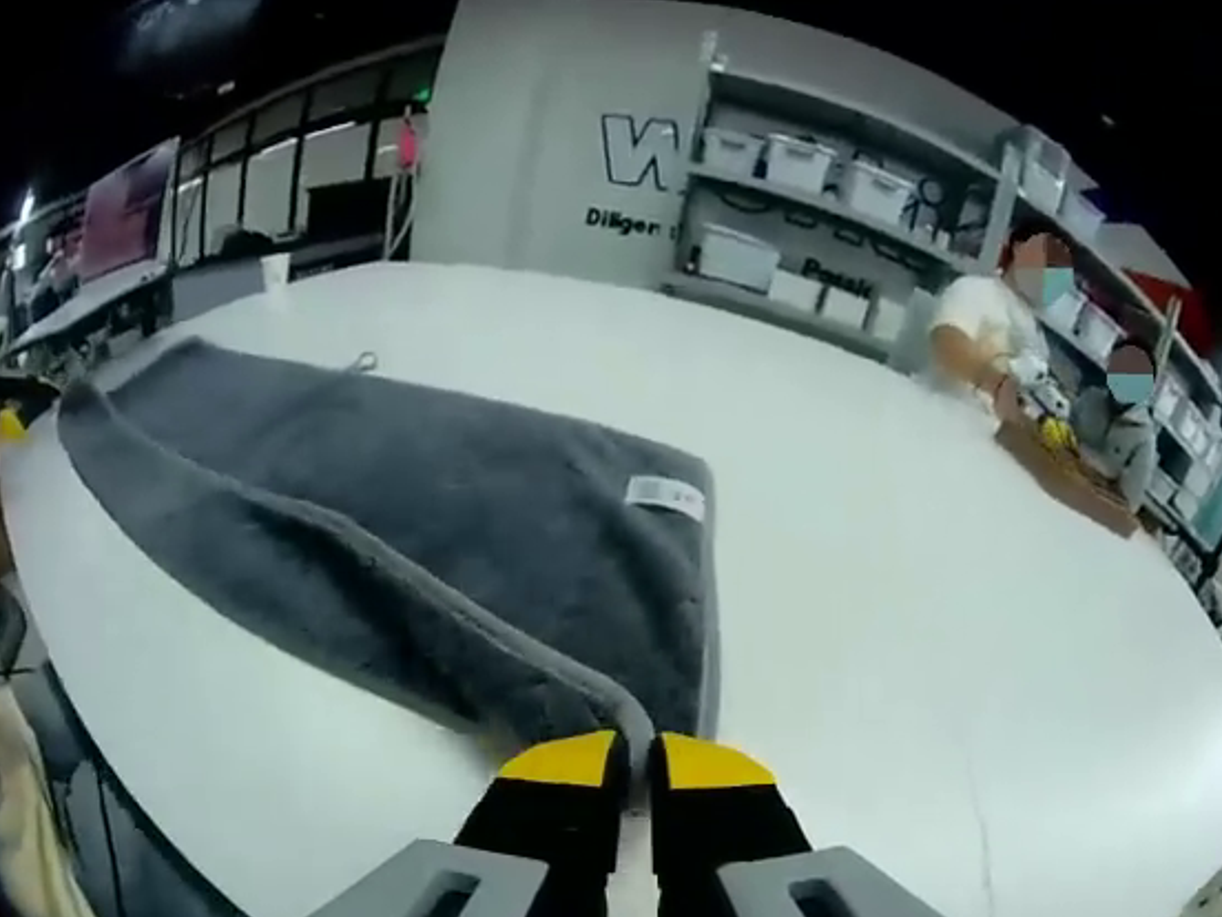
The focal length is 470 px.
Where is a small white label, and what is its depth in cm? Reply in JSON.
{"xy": [665, 495], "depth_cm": 29.3}
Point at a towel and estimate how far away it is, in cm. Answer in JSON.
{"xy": [397, 501], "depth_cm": 24.5}
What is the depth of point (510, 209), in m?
2.304
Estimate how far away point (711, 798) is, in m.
0.078
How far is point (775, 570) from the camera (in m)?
0.266
